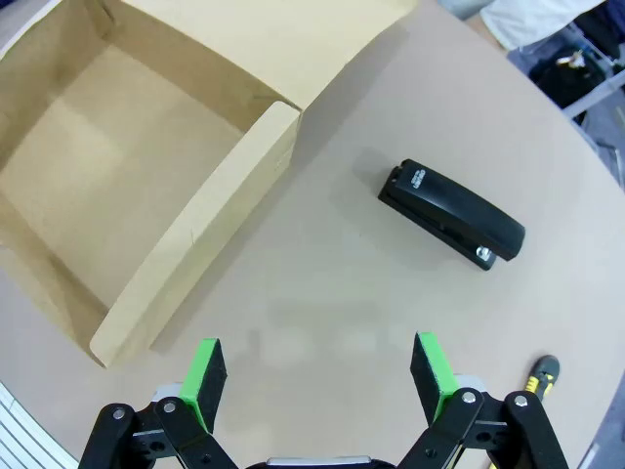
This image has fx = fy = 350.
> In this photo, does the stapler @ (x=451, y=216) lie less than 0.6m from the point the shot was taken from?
yes
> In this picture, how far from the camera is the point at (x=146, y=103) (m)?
0.264m
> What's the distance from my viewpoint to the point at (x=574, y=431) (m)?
0.280m
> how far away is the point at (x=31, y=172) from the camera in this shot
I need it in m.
0.239m
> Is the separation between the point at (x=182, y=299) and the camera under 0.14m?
no
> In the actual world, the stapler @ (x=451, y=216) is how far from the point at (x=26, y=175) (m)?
0.360m
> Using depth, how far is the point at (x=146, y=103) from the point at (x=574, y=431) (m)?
0.553m
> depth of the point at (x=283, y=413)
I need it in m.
0.244m
